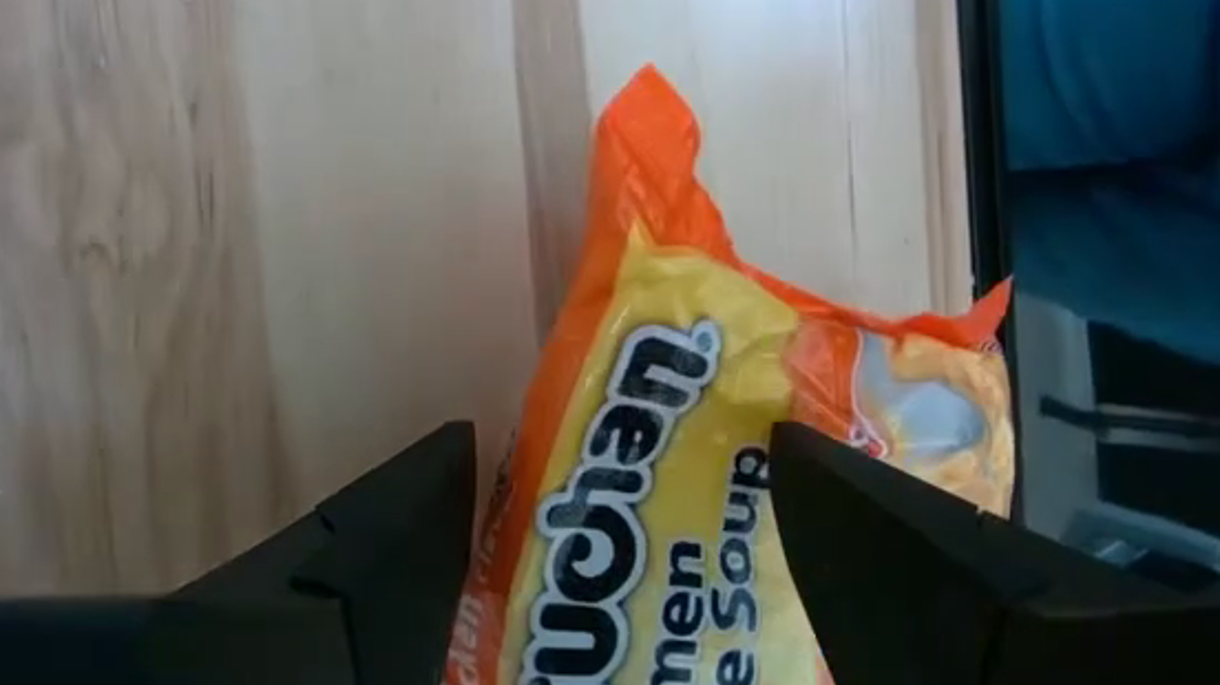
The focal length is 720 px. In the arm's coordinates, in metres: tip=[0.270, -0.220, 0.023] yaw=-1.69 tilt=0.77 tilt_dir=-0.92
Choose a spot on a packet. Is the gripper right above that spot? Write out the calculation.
Packet: at (630, 615)
Spot straight below the gripper: (623, 456)
Gap right in the picture ≈ -0.008 m
Gap up in the picture ≈ -0.020 m
Picture right, in the arm's axes = (cos(yaw), sin(yaw)) = (cos(-1.69), sin(-1.69)) = (-0.119, -0.993)
Picture up, in the arm's axes = (-sin(yaw), cos(yaw)) = (0.993, -0.119)
Move = gap right × picture right + gap up × picture up = -0.008 × (-0.119, -0.993) + (-0.020) × (0.993, -0.119) = (-0.019, 0.010) m
New position = tip + move = (0.270, -0.220) + (-0.019, 0.010) = (0.251, -0.210) m
Length of the move = √((-0.019)² + 0.010²) = 0.021 m
Lined up (within 0.02 m)? 0.021 ≥ 0.02, so no
